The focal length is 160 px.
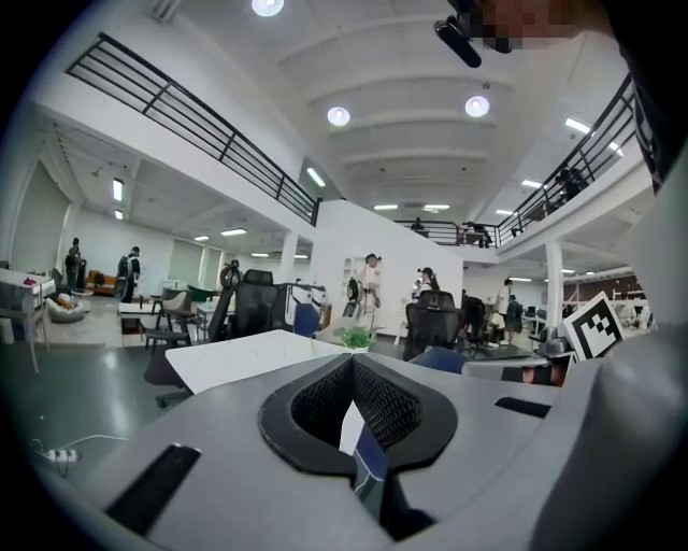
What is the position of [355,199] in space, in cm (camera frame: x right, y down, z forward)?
(38.5, -347.2, 714.1)

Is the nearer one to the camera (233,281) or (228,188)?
(233,281)

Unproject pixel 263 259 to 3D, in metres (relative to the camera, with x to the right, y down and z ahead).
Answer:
(-3.519, -0.614, 6.436)

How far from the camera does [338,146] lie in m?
4.874

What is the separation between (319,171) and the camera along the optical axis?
4797 millimetres

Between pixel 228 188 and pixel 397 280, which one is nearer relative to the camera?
pixel 228 188

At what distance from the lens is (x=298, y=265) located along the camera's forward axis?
21.205 feet

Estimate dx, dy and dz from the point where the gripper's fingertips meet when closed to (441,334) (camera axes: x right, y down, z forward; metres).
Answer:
(0.814, 0.469, 1.147)

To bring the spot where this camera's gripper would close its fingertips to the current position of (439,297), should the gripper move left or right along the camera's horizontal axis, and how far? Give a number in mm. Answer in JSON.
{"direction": "right", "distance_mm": 756}

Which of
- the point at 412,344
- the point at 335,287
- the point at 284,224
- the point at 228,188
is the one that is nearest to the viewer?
the point at 412,344

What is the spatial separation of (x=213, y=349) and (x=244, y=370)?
0.213 metres

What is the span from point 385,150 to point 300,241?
4.303 m

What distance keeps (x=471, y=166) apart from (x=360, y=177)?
14.189 feet

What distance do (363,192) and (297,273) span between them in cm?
478.8

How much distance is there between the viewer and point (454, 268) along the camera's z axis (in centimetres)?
328.5

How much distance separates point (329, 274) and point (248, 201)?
2409 millimetres

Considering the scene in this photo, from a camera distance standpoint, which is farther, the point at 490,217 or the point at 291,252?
the point at 490,217

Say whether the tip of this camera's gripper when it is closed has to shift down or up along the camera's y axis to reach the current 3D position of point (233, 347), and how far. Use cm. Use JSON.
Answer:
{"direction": "down", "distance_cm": 26.8}

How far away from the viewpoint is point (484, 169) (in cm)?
419.9

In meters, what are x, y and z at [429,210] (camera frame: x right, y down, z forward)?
(4.044, -3.144, 7.186)

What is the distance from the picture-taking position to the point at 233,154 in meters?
2.149

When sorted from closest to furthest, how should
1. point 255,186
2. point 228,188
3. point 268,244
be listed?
1. point 228,188
2. point 255,186
3. point 268,244

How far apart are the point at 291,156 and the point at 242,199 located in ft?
7.377

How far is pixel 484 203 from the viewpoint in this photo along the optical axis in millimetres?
5148

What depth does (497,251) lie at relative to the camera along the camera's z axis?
396.9 cm

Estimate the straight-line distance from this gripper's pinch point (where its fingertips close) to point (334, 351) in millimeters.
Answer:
753

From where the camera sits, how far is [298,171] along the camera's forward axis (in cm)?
394.8
